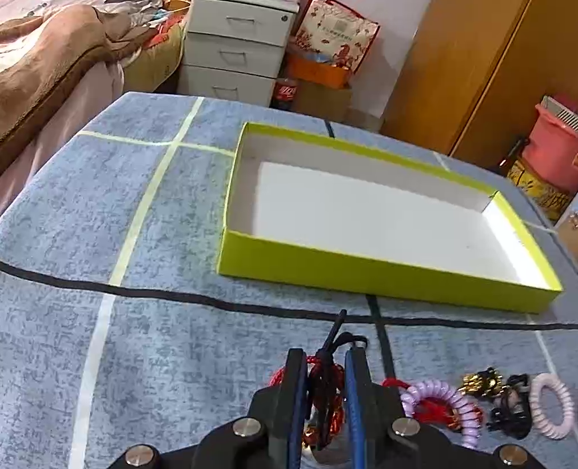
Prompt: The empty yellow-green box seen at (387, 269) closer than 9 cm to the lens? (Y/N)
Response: N.

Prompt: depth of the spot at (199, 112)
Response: Approx. 36.1 cm.

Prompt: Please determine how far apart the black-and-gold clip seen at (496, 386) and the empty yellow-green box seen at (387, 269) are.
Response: Approx. 10.1 cm.

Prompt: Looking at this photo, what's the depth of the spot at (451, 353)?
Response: Approx. 19.5 cm.

